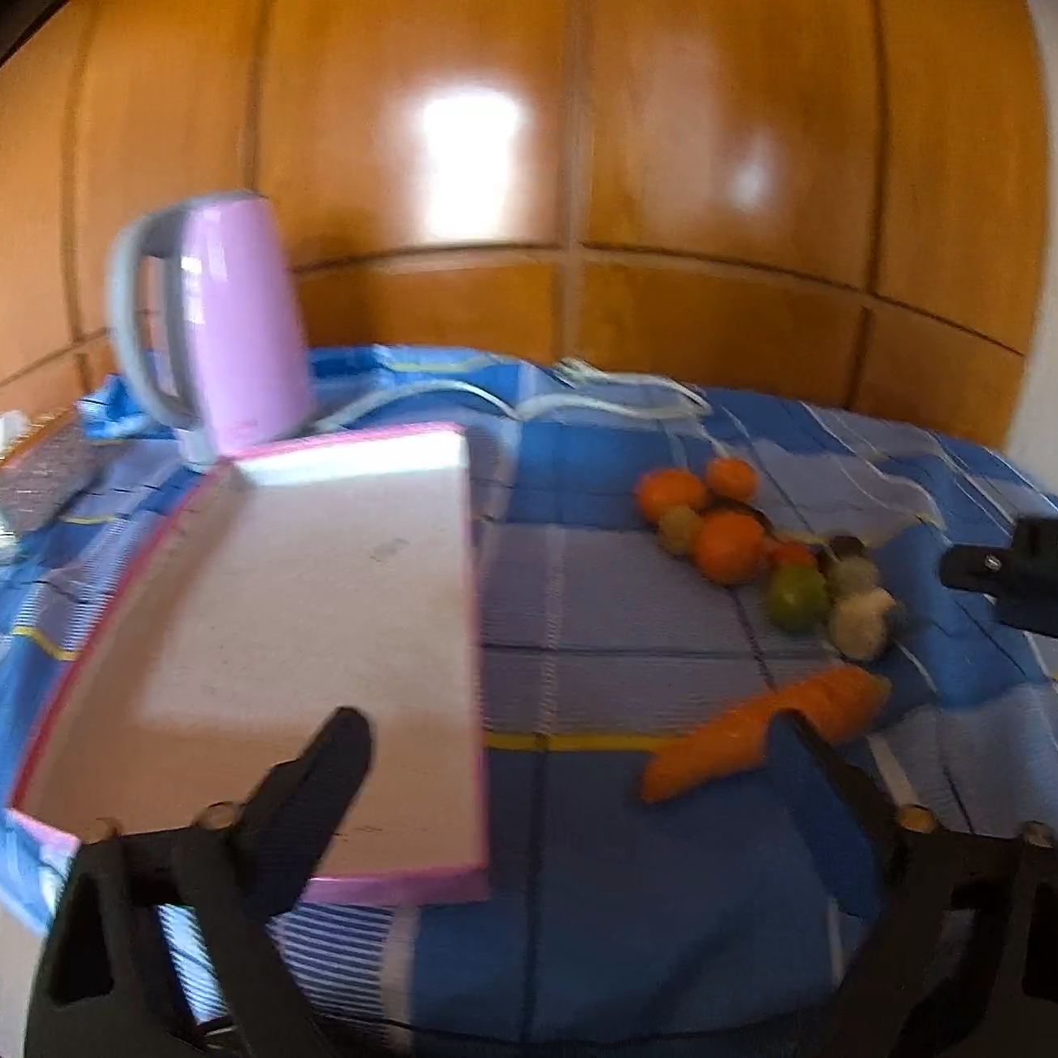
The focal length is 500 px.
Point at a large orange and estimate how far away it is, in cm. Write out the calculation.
Location: (727, 545)
Edges: (720, 583), (735, 511)
Size in the image = sqrt((735 - 720)^2 + (583 - 511)^2) = 74 px
Real size: about 3.9 cm
Distance from the camera = focal length * real size / size in the image = 500 * 3.9 / 74 = 26.4 cm
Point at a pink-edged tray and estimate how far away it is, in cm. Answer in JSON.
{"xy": [307, 582], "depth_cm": 23.8}
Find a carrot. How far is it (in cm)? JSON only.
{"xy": [840, 703], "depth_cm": 15.8}
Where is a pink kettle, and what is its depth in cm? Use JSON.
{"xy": [234, 369], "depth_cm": 32.1}
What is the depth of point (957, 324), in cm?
50.5
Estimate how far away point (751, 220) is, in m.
0.46
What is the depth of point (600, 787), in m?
0.16
